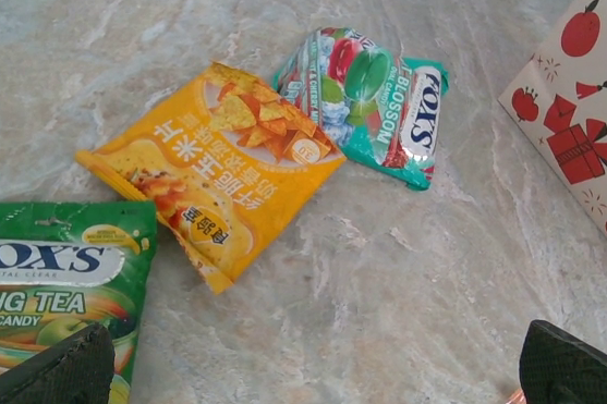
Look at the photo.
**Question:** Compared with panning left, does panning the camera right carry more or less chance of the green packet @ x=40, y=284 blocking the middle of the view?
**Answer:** less

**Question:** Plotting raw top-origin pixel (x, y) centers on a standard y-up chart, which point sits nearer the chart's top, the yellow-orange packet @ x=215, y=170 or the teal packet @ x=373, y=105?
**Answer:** the yellow-orange packet

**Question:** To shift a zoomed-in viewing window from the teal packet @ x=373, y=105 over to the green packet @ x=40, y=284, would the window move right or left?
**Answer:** left

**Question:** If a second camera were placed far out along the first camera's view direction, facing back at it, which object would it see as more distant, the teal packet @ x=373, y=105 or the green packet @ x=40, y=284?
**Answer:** the green packet

